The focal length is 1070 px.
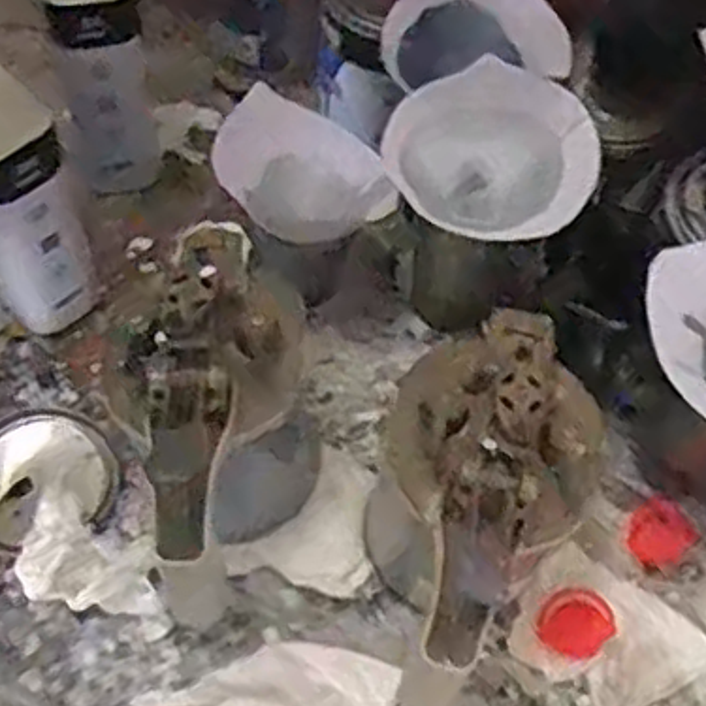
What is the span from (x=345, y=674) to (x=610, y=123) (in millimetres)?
389

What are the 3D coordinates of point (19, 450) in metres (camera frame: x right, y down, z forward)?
(-0.206, 0.061, 0.665)

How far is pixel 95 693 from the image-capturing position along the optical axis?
2.035ft

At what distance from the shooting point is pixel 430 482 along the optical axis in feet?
1.761

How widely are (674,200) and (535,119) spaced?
0.342 feet

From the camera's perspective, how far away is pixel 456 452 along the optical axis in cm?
53.2

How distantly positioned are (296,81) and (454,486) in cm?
44.3

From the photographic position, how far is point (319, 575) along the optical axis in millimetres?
651

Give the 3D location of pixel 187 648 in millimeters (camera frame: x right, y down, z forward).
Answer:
(-97, 173, 634)

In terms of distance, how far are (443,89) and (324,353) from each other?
0.676 feet

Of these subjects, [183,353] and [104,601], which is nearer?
[183,353]

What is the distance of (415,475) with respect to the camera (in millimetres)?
544

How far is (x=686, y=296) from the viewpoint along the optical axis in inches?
23.70

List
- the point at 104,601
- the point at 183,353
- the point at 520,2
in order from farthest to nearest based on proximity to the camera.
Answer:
the point at 520,2, the point at 104,601, the point at 183,353

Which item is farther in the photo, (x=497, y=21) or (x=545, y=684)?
(x=497, y=21)

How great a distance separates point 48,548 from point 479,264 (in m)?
0.334

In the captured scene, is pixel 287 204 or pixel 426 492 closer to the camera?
pixel 426 492

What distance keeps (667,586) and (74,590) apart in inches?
14.11

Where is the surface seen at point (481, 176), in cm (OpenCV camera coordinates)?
(8.0, -11.1, 67.0)

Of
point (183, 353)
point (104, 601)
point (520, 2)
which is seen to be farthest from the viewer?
point (520, 2)

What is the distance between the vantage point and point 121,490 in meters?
0.678

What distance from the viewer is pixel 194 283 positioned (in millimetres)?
532

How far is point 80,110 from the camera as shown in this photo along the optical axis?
0.735 meters
